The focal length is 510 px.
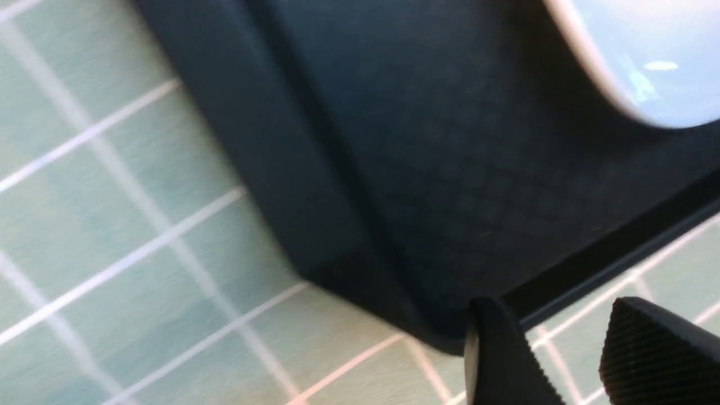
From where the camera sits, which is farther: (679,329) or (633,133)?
(633,133)

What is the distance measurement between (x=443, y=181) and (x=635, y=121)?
7.9 cm

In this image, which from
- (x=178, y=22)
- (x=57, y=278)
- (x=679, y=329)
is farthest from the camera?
(x=57, y=278)

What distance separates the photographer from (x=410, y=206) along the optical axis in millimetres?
178

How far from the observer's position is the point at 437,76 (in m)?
0.17

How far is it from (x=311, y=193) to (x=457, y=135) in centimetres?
5.7

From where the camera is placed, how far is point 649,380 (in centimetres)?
9.7

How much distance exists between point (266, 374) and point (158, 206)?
2.81 inches

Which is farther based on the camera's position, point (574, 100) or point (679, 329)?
point (574, 100)

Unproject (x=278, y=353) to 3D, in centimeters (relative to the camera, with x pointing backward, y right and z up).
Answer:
(-18.3, -3.0, -5.2)

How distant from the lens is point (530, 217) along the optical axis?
189mm

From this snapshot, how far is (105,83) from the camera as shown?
15.1 cm

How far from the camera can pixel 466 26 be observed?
16.8 centimetres

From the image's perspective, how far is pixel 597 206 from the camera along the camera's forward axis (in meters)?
0.20

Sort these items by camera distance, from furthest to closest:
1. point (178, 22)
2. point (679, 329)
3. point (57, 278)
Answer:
point (57, 278)
point (178, 22)
point (679, 329)

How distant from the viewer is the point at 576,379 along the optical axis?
215mm

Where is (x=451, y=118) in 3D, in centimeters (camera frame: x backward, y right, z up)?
(-17.4, 3.1, 3.1)

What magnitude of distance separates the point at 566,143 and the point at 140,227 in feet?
0.49

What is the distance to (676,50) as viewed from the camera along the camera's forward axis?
0.18 m

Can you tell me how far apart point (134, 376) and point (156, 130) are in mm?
84

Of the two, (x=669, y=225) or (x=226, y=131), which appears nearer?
(x=226, y=131)

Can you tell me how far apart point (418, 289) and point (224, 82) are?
0.10 metres

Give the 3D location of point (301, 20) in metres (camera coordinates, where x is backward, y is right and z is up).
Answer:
(-0.153, -0.018, 0.056)
